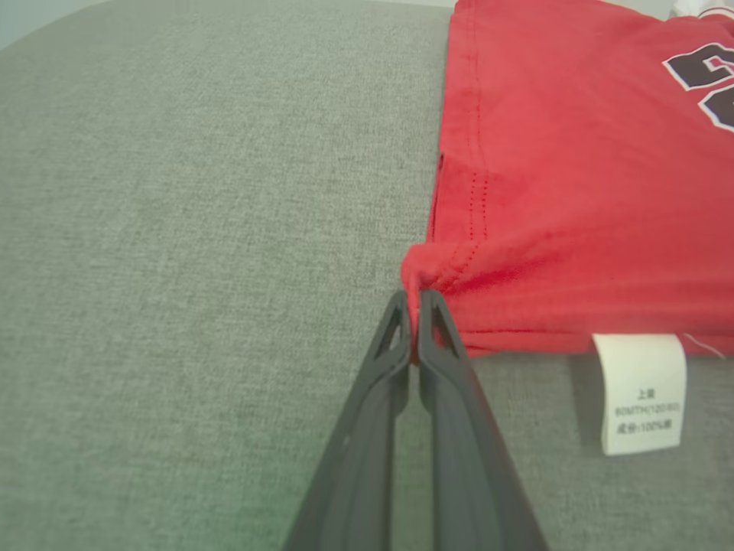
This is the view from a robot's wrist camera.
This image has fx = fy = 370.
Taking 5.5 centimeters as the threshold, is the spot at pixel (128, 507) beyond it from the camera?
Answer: yep
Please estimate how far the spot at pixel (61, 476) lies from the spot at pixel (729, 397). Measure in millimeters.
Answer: about 197 millimeters
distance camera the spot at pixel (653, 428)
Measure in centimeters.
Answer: about 8.9 centimeters
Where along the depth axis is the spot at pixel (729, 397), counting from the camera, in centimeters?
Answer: about 9.8 centimeters
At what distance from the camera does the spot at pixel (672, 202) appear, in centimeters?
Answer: about 13.4 centimeters
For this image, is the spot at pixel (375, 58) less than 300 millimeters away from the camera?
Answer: yep
